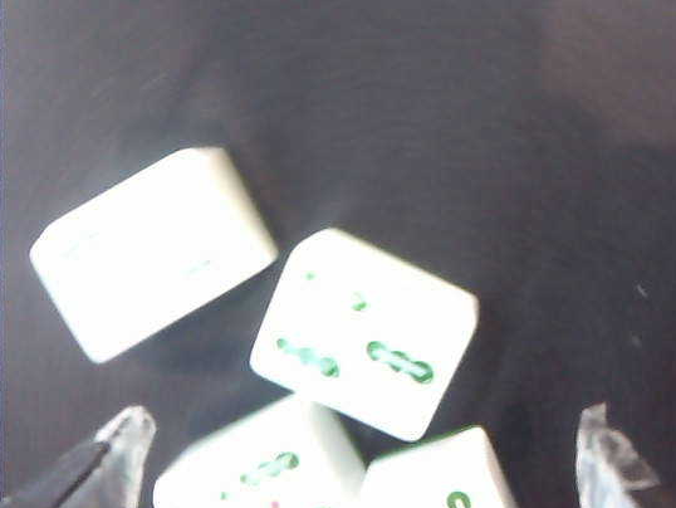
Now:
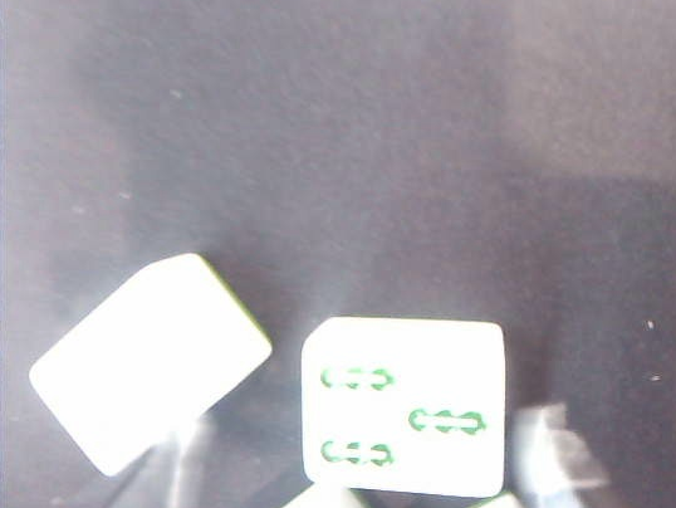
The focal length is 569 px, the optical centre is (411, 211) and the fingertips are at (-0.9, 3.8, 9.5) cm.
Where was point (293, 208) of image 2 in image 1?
[321, 120]
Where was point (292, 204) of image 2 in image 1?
[320, 117]
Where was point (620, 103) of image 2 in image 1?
[673, 70]
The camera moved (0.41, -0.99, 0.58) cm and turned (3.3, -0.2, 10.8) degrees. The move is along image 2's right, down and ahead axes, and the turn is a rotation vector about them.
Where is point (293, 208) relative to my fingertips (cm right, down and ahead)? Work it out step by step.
Match in image 1: (321, 120)
Lens distortion: small
Without the rotation = (321, 120) rotated by (-3.3, 0.2, -10.8) degrees = (311, 171)
Parallax in y = 171 − 208 = -37 px
Pixels from centre = 171 − 211 = -40 px
Depth = (focal length × move down − pixels from centre × move ahead) / parallax = (569 × (-0.99) − (-40) × 0.58) / (-37) = (-563.31 − (-23.2)) / (-37) = -540.11 / (-37) = 14.6 cm
Right of the camera = (x − centre x) × depth / focal length = (293 − 411) × 14.6 / 569 = -3.0 cm
Down from the camera = (y − centre y) × depth / focal length = (208 − 211) × 14.6 / 569 = -0.1 cm
Offset = (right, down, depth) − fingertips = (-3.0, -0.1, 14.6) − (-0.9, 3.8, 9.5) = (-2.1, -3.9, 5.1) cm
Between the fingers? no
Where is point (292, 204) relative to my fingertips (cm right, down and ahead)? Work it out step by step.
Match in image 1: (320, 117)
Lens distortion: small
Without the rotation = (320, 117) rotated by (-3.3, 0.2, -10.8) degrees = (310, 169)
Parallax in y = 169 − 204 = -35 px
Pixels from centre = 169 − 211 = -42 px
Depth = (focal length × move down − pixels from centre × move ahead) / parallax = (569 × (-0.99) − (-42) × 0.58) / (-35) = (-563.31 − (-24.36)) / (-35) = -538.95 / (-35) = 15.4 cm
Right of the camera = (x − centre x) × depth / focal length = (292 − 411) × 15.4 / 569 = -3.2 cm
Down from the camera = (y − centre y) × depth / focal length = (204 − 211) × 15.4 / 569 = -0.2 cm
Offset = (right, down, depth) − fingertips = (-3.2, -0.2, 15.4) − (-0.9, 3.8, 9.5) = (-2.3, -4.0, 5.9) cm
Between the fingers? no
